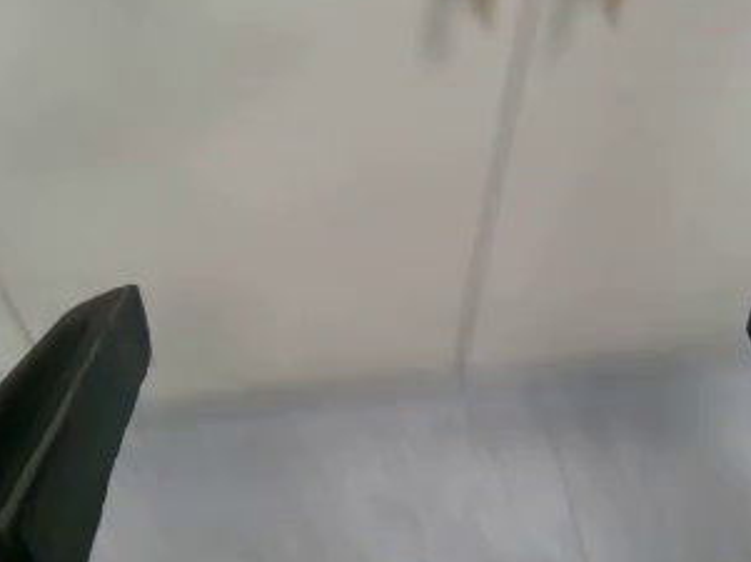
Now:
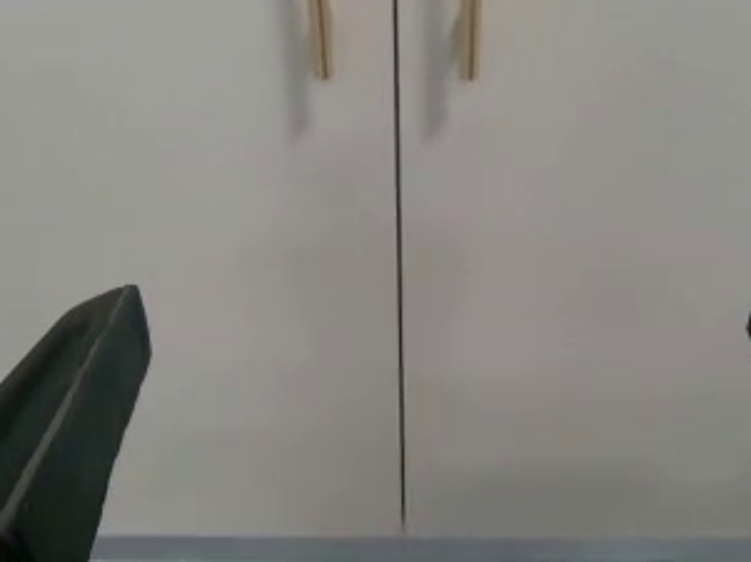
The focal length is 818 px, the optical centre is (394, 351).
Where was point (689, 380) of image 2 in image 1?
[722, 233]
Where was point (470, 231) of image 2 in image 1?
[576, 132]
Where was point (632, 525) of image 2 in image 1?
[647, 344]
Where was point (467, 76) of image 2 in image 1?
[607, 7]
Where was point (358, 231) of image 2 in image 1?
[480, 139]
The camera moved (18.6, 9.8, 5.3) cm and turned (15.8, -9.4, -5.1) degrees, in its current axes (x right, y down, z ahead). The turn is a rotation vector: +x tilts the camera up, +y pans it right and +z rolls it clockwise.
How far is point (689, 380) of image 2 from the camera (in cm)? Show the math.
Same point in image 1: (722, 233)
Lens distortion: small
Without the rotation = (722, 233) rotated by (-15.8, 9.4, 5.1) degrees = (892, 499)
Disparity in x = 892 - 689 = 203 px
Pixels from centre = 892 - 394 = 498 px
Depth = (focal length * move right - pixels from centre * move ahead) / disparity = (818 * 18.6 - 498 * 5.3) / 203 = (15214.8 - 2639.4) / 203 = 12575.4 / 203 = 61.9 cm
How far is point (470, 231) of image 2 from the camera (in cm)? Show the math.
Same point in image 1: (576, 132)
Lens distortion: small
Without the rotation = (576, 132) rotated by (-15.8, 9.4, 5.1) degrees = (725, 381)
Disparity in x = 725 - 470 = 255 px
Pixels from centre = 725 - 394 = 331 px
Depth = (focal length * move right - pixels from centre * move ahead) / disparity = (818 * 18.6 - 331 * 5.3) / 255 = (15214.8 - 1754.3) / 255 = 13460.5 / 255 = 52.8 cm
